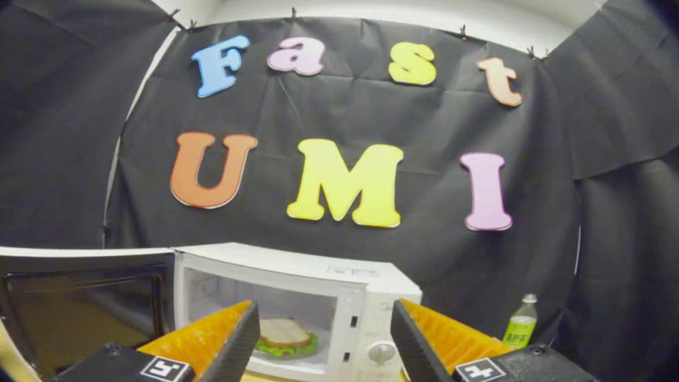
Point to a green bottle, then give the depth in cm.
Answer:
(520, 331), 39.5 cm

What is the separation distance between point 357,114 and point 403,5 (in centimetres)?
91.3

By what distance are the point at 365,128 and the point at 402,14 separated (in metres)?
0.84

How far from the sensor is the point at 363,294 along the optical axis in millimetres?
388

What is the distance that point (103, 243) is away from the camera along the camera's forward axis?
0.79 metres

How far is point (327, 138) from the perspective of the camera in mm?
879

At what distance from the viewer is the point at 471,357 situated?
76mm

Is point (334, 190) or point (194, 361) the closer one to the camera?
point (194, 361)

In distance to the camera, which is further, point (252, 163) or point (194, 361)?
point (252, 163)

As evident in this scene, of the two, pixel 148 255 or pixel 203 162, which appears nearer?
pixel 148 255

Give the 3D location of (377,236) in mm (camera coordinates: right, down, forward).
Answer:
(118, 158, 807)

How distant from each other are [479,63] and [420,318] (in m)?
1.21

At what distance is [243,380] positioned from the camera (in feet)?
1.16

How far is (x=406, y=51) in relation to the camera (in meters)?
0.95

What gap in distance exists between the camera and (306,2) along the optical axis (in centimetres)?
110.0

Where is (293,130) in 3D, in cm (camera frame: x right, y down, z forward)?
(-15.6, -23.6, 88.7)

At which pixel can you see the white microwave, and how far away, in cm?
(358,294), 38.8 cm

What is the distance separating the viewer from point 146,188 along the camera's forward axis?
830 millimetres

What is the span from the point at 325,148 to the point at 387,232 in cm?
36.4
